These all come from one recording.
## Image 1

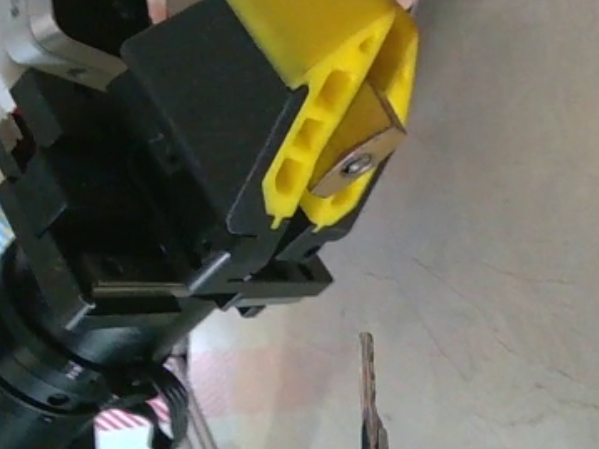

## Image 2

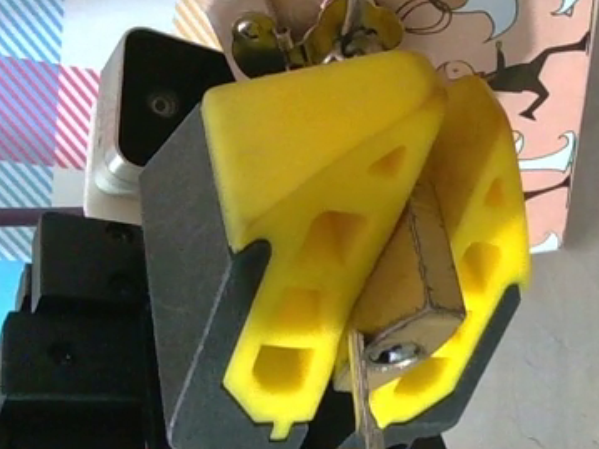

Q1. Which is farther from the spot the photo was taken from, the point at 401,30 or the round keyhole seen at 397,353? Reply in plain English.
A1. The point at 401,30 lies farther out.

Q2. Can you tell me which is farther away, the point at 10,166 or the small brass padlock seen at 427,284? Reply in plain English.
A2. The point at 10,166 sits farther back.

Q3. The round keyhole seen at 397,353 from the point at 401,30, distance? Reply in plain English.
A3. ~7.3 centimeters

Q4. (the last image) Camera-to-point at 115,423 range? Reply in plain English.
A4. It's 13.2 centimeters away.

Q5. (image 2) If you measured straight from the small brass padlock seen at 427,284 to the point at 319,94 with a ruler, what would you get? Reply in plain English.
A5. Close to 3.4 centimeters.

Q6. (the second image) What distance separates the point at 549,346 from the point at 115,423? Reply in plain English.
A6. Looks like 16.3 centimeters.

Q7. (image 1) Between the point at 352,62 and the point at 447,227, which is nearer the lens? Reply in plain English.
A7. The point at 352,62, by the look of it.

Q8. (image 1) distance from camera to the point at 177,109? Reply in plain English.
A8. About 16.3 centimeters.

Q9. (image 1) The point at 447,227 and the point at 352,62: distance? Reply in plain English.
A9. 9.3 centimeters

